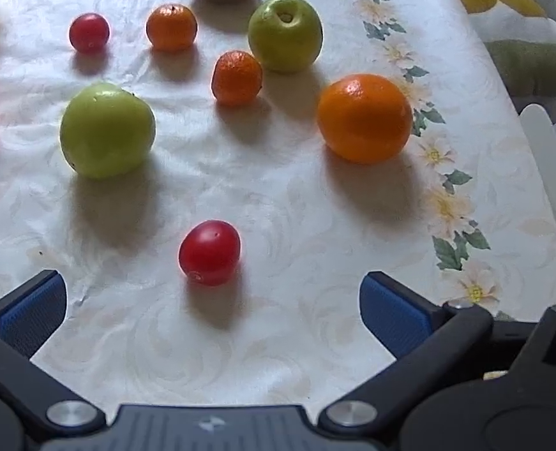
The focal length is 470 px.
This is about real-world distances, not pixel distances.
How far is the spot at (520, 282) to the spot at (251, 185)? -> ~0.170 meters.
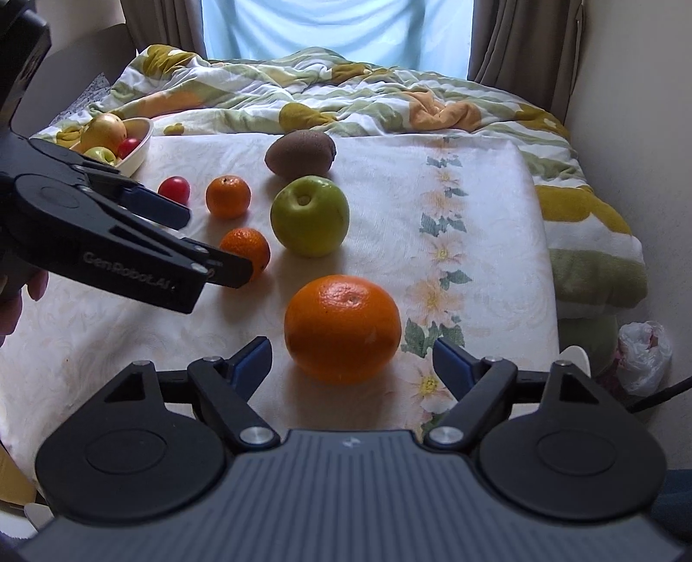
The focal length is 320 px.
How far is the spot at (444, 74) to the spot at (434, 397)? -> ~1.503 meters.
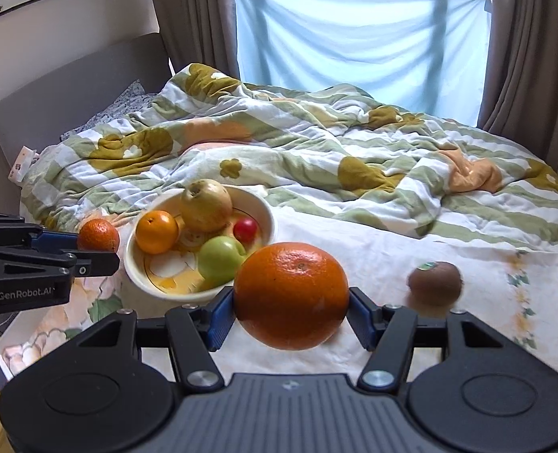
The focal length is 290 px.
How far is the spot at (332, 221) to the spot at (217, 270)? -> ~0.189 meters.
